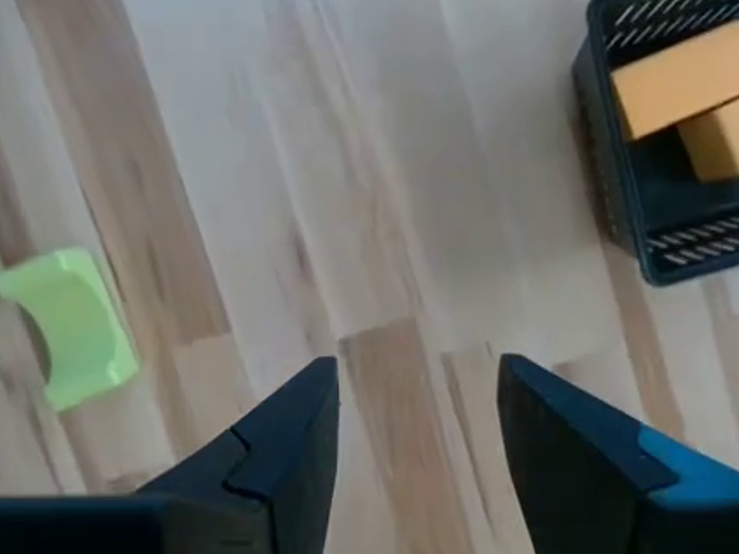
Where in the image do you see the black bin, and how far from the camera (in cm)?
(710, 249), 23.4 cm

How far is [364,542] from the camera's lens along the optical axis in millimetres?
274

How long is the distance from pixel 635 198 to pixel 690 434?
0.139m

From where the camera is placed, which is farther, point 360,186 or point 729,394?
point 729,394

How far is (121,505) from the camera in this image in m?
0.036

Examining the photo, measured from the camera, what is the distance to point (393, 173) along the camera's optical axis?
26.3cm

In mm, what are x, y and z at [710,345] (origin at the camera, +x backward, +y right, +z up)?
(-280, 170, -34)

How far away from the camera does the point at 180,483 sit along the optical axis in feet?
0.199

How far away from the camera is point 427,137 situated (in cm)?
26.3

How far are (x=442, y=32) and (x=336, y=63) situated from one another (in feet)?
0.168

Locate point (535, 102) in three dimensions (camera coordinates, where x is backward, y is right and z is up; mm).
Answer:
(-265, 78, 82)

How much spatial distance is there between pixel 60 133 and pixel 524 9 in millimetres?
218

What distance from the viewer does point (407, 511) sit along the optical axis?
275 millimetres

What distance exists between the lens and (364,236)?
264 millimetres

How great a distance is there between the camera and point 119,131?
253mm

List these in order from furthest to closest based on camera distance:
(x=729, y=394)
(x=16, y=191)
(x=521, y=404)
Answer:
(x=729, y=394), (x=16, y=191), (x=521, y=404)

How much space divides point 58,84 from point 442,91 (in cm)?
17.2

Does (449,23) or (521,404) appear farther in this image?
(449,23)
